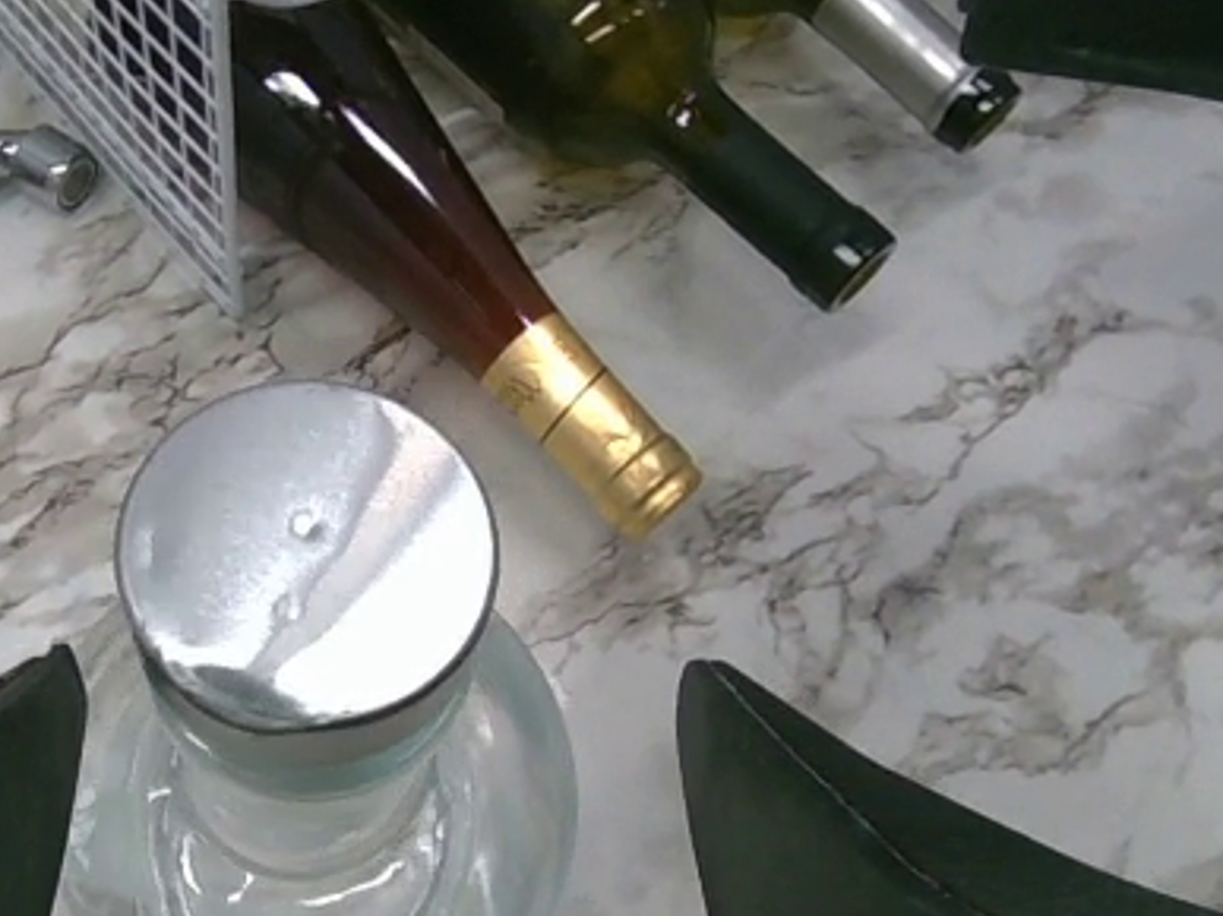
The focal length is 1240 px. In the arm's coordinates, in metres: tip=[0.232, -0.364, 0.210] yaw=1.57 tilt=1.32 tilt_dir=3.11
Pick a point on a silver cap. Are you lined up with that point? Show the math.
Silver cap: at (308, 557)
Going straight down, the gripper lands at: (378, 689)
Offset right in the picture ≈ -0.010 m
Offset up in the picture ≈ -0.004 m
Picture right, in the arm's axes = (cos(yaw), sin(yaw)) = (cos(1.57), sin(1.57)) = (0.001, 1.000)
Picture up, in the arm's axes = (-sin(yaw), cos(yaw)) = (-1.000, 0.001)
Move = offset right × picture right + offset up × picture up = -0.010 × (0.001, 1.000) + (-0.004) × (-1.000, 0.001) = (0.004, -0.010) m
New position = tip + move = (0.232, -0.364) + (0.004, -0.010) = (0.236, -0.374) m
Length of the move = √(0.004² + (-0.010)²) = 0.011 m
Lined up (within 0.02 m)? 0.011 < 0.02, so yes
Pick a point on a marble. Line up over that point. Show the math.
Marble: at (1066, 519)
Going straight down, the gripper lands at: (378, 689)
Offset right in the picture ≈ 0.234 m
Offset up in the picture ≈ 0.126 m
Picture right, in the arm's axes = (cos(yaw), sin(yaw)) = (cos(1.57), sin(1.57)) = (0.001, 1.000)
Picture up, in the arm's axes = (-sin(yaw), cos(yaw)) = (-1.000, 0.001)
Move = offset right × picture right + offset up × picture up = 0.234 × (0.001, 1.000) + 0.126 × (-1.000, 0.001) = (-0.126, 0.234) m
New position = tip + move = (0.232, -0.364) + (-0.126, 0.234) = (0.106, -0.130) m
Length of the move = √((-0.126)² + 0.234²) = 0.266 m
Lined up before the move (within 0.02 m)? 0.266 ≥ 0.02, so no
